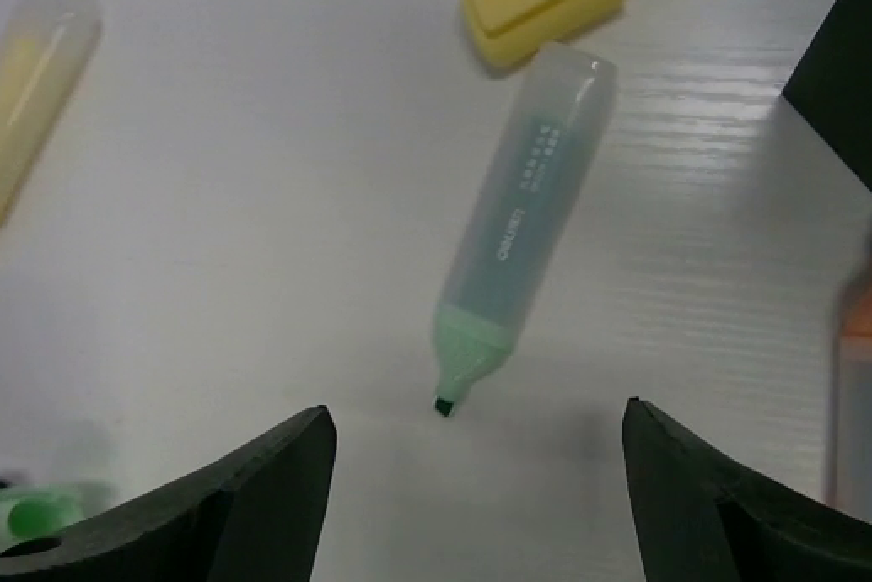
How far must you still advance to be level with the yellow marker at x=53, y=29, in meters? About 0.127 meters along the axis.
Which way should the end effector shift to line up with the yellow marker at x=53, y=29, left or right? For the yellow marker at x=53, y=29, it's left.
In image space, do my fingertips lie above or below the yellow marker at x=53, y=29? In the photo, the fingertips are below the yellow marker at x=53, y=29.
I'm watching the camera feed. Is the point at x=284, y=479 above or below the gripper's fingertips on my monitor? The point at x=284, y=479 appears below the gripper's fingertips in the photo.
